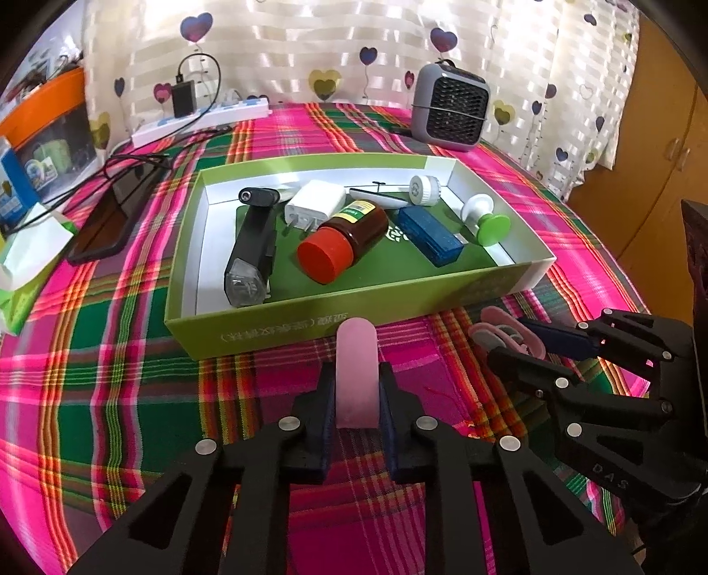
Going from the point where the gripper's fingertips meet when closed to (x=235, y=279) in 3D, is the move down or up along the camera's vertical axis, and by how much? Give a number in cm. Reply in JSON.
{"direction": "up", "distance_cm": 4.5}

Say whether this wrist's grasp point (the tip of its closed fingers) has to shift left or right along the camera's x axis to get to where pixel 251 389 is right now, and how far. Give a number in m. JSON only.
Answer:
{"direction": "left", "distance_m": 0.048}

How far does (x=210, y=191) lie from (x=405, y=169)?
17.3 cm

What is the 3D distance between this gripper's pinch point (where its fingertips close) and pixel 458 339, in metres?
0.065

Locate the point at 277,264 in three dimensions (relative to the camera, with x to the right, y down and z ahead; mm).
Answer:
(-47, -22, 162)

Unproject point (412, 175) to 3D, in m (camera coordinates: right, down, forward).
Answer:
(0.056, -0.119, 0.236)

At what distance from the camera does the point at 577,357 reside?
117mm

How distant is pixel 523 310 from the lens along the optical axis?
169mm

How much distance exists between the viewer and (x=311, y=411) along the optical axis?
8.6 cm

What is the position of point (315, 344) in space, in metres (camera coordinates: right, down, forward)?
(-0.019, 0.022, 0.136)

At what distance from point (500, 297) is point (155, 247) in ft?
0.827

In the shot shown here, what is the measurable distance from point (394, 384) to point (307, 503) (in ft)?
0.209

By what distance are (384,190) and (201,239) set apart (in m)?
0.160

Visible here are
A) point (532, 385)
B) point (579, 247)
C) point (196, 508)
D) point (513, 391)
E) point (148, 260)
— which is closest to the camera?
point (196, 508)

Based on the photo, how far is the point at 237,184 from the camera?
19.1cm

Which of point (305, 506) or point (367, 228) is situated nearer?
point (305, 506)

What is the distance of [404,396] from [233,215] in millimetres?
177

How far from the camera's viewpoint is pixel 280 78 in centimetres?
39.0

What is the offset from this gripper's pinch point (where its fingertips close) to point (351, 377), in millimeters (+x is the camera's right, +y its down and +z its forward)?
(-1, -4, -24)

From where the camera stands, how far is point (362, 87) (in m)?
0.449

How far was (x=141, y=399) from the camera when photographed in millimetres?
101

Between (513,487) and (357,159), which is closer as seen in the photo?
(513,487)

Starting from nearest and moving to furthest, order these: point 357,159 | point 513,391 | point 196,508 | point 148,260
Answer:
point 196,508 < point 513,391 < point 148,260 < point 357,159

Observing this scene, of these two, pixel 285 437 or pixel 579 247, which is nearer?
pixel 285 437

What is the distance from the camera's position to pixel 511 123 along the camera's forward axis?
547 mm

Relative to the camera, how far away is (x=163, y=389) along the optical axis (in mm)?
108

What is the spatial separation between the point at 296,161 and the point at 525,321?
20.1cm
